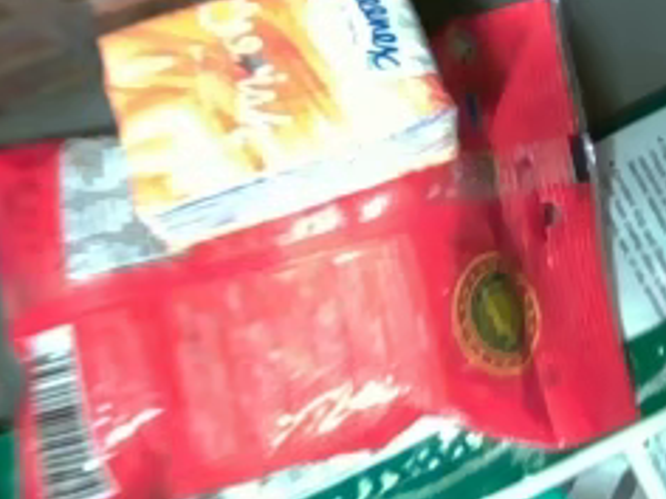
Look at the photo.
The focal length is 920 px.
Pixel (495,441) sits 0.246 meters from the camera.
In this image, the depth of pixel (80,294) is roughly 0.228 meters.
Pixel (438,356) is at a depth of 0.219 meters.
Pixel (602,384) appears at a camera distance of 0.237 meters.
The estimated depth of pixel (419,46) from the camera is 0.202 meters.
